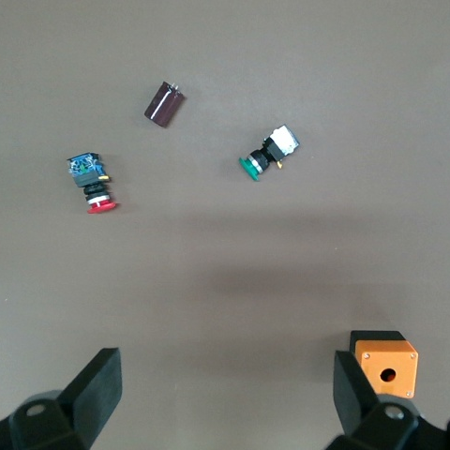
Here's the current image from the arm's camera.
> How far should I advance the hand so its fingertips are level with the dark maroon cylinder, in centimetres? Reply in plain English.
The approach-axis offset between the TCP and the dark maroon cylinder is 33.3 cm.
> How far is the dark maroon cylinder laterally from where the fingertips are, in centimetres? Reply in plain English.
Seen from the wrist camera, the dark maroon cylinder is offset from the fingertips by 10.5 cm to the left.
> in gripper frame, up/down to the dark maroon cylinder, in centimetres? Reply in plain English.
Relative to where the jaws point in the wrist view, the dark maroon cylinder is 17.8 cm up.
